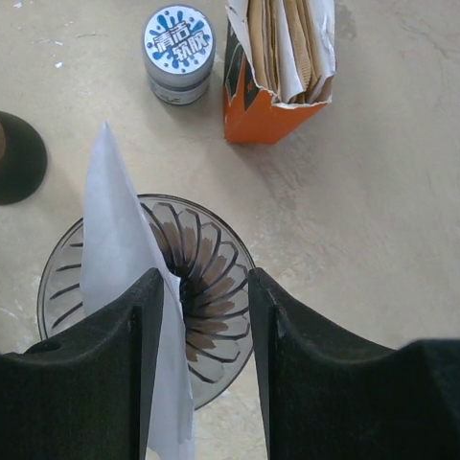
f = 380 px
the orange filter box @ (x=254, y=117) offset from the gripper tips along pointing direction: 7.3 inches
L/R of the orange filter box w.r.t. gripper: Right
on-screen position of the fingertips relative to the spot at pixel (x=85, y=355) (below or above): Above
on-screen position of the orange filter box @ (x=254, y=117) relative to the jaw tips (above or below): Above
